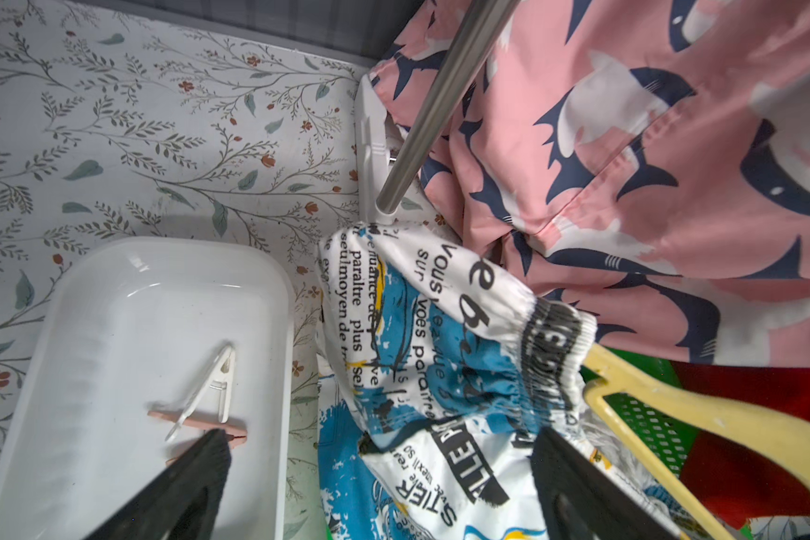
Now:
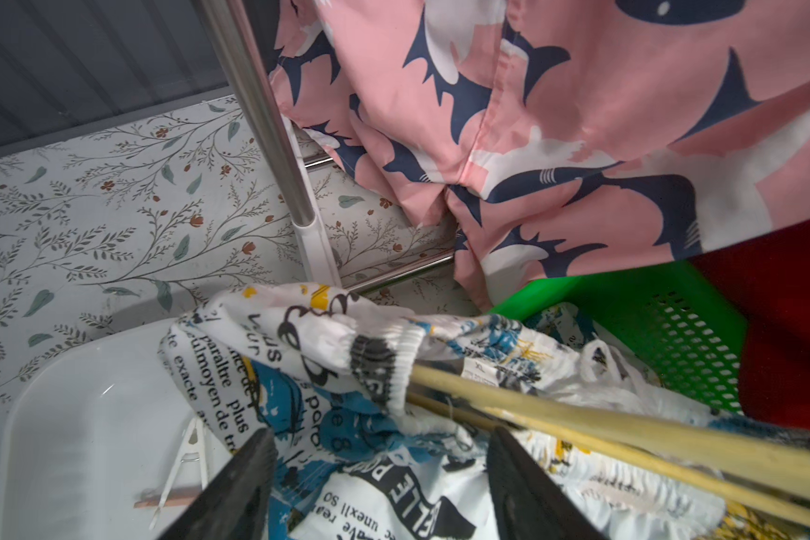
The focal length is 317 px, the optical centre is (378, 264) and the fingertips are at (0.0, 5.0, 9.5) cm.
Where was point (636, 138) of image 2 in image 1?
[701, 264]
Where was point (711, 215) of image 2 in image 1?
[728, 340]
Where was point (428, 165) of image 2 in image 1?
[512, 209]
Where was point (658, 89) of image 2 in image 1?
[735, 238]
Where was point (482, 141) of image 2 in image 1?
[569, 211]
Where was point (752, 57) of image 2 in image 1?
out of view
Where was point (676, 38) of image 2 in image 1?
[772, 212]
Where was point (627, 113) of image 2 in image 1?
[703, 244]
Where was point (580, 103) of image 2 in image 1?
[673, 221]
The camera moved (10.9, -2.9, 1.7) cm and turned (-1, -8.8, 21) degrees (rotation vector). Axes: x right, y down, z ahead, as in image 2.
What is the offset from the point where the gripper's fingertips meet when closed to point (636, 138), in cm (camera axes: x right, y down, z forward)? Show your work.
Match in image 1: (701, 264)
Lens distortion: small
Without the rotation = (701, 264) rotated by (1, 8.8, -21) degrees = (791, 109)
Disparity in x = 791 - 636 = 155 px
Pixels from centre = 791 - 378 = 413 px
Depth = (focal length × move right - pixels from centre × move ahead) / disparity = (317 × 10.9 - 413 × 1.7) / 155 = (3455.3 - 702.1) / 155 = 2753.2 / 155 = 17.8 cm
Right of the camera ≈ 14.5 cm
Down from the camera ≈ -6.6 cm
Offset = (right, down, depth) - fingertips = (14.5, -6.6, 17.8) - (0.0, 5.0, 9.5) = (14.5, -11.6, 8.3) cm
Between the fingers? no
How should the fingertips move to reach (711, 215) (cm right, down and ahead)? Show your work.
Match in image 1: (728, 340)
Lens distortion: small
Without the rotation = (728, 340) rotated by (1, 8.8, -21) degrees = (863, 181)
Disparity in x = 863 - 711 = 152 px
Pixels from centre = 863 - 378 = 485 px
Depth = (focal length × move right - pixels from centre × move ahead) / disparity = (317 × 10.9 - 485 × 1.7) / 152 = (3455.3 - 824.5) / 152 = 2630.8 / 152 = 17.3 cm
Right of the camera ≈ 18.3 cm
Down from the camera ≈ -2.5 cm
Offset = (right, down, depth) - fingertips = (18.3, -2.5, 17.3) - (0.0, 5.0, 9.5) = (18.3, -7.5, 7.8) cm
Between the fingers? no
